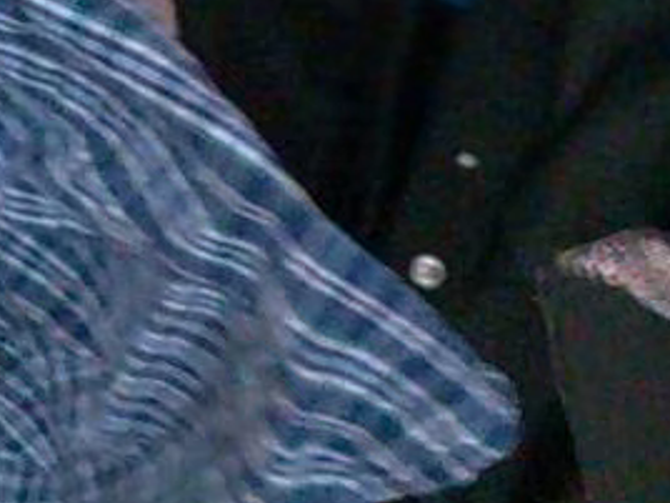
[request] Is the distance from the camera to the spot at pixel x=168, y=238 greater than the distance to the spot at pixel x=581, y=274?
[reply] yes
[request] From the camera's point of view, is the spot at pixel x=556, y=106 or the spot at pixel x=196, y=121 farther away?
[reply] spot at pixel x=556, y=106
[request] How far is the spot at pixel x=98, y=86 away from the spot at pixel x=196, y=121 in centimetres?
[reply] 4.2
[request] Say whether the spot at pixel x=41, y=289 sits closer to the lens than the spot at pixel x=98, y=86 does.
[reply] no
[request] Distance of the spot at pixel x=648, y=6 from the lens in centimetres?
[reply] 36.5
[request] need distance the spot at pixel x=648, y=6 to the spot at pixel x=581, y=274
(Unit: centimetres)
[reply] 29.2
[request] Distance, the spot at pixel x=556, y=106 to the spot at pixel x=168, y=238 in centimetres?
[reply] 16.3
